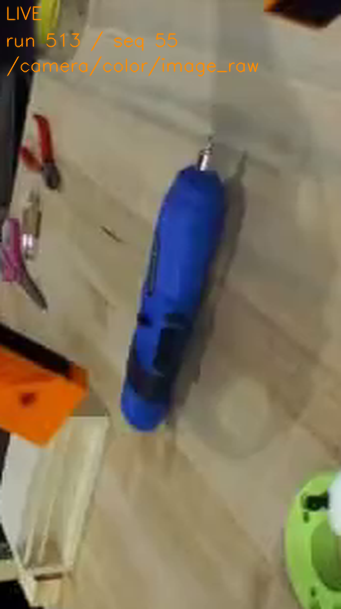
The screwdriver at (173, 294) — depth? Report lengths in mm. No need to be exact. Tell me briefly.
The depth of the screwdriver at (173, 294) is 522 mm.
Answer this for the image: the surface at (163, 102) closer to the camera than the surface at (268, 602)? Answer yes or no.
No
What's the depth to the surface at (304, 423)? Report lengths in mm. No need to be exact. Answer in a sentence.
Looking through the camera, the surface at (304, 423) is about 432 mm away.
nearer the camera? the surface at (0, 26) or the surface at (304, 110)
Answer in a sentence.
Of the two, the surface at (0, 26) and the surface at (304, 110), the one nearest the camera is the surface at (304, 110).
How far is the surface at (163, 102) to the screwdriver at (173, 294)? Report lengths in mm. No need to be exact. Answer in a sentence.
Measured in 3D, the distance from the surface at (163, 102) to the screwdriver at (173, 294) is 196 mm.
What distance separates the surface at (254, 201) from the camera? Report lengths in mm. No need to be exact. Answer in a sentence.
From the viewpoint of this photo, the surface at (254, 201) is 497 mm away.
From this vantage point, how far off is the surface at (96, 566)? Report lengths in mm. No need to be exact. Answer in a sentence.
Relative to the camera, the surface at (96, 566) sits at a depth of 683 mm.
